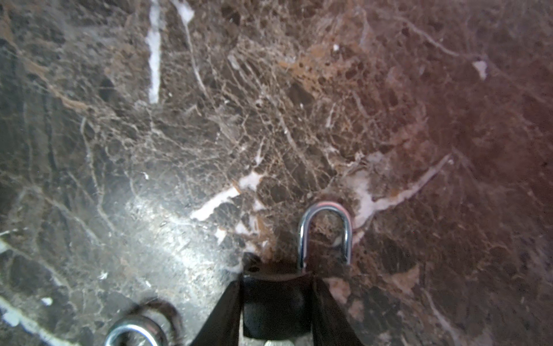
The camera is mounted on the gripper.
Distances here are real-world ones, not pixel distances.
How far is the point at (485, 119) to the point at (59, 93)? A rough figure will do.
~0.21 metres
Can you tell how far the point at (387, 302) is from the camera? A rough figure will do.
~0.10 metres
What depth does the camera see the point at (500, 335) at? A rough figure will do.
~0.10 metres
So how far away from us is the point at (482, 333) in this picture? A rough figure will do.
~0.10 metres
